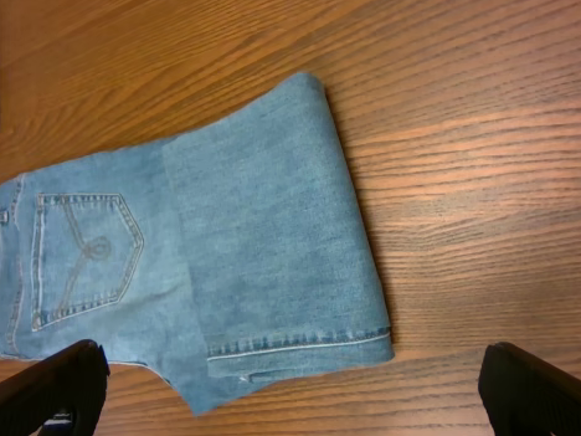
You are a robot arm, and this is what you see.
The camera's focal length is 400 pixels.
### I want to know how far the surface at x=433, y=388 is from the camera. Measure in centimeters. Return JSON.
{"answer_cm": 28.8}

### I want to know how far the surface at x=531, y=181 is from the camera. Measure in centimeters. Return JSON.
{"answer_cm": 26.7}

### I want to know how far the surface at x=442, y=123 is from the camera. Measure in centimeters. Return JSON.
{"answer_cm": 29.4}

